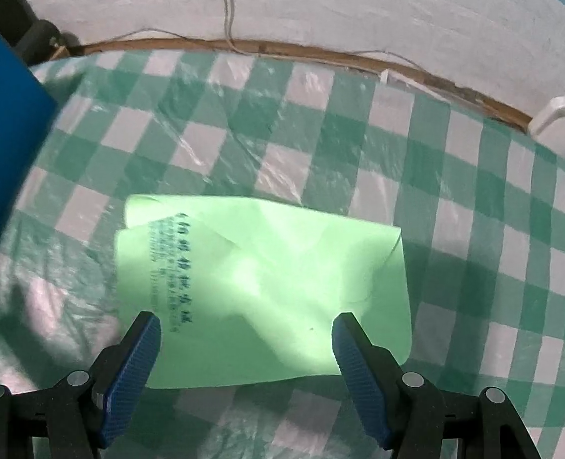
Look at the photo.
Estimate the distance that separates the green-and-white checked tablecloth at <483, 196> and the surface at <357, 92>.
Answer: ~0.117 m.
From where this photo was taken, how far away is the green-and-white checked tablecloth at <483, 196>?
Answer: ~0.189 m.
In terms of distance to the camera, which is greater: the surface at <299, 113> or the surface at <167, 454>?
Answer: The surface at <299, 113>.
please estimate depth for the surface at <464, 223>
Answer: ~0.185 m.
